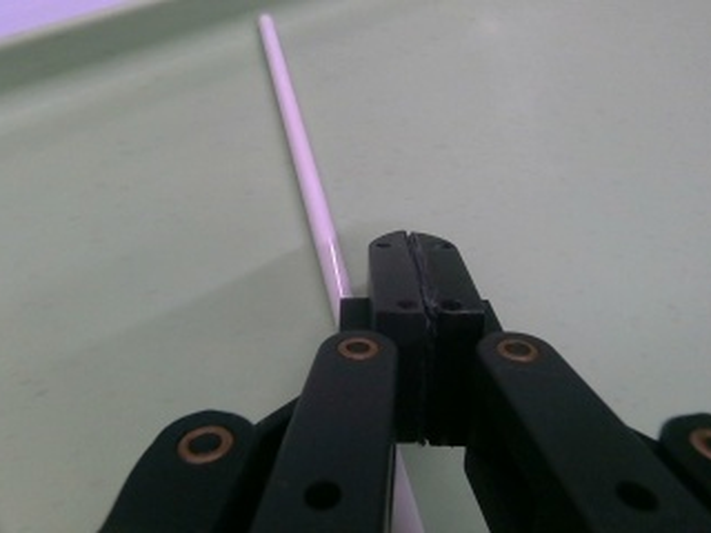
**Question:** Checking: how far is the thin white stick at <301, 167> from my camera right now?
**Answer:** 118 millimeters

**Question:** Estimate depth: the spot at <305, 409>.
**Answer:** 60 millimeters

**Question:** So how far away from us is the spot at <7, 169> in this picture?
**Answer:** 105 millimeters

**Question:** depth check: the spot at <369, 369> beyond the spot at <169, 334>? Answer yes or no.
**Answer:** no

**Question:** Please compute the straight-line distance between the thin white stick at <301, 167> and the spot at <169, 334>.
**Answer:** 49 millimeters

